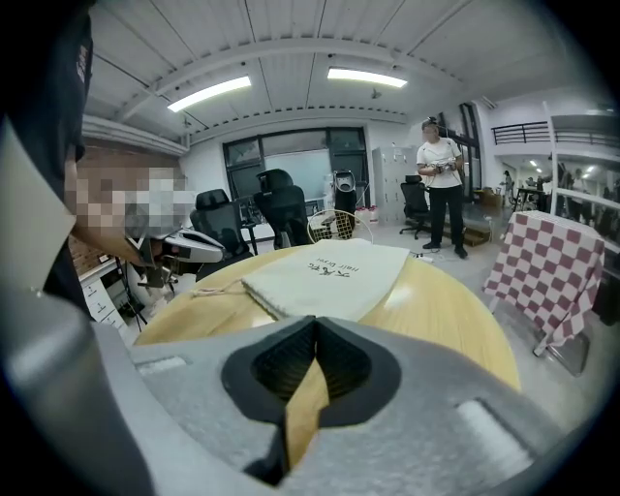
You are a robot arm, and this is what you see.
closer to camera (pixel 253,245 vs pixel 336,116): Pixel 253,245.
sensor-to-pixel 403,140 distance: 316 cm.
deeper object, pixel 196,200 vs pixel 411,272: Pixel 196,200.
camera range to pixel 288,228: 127 cm.
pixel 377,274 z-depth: 26 cm.
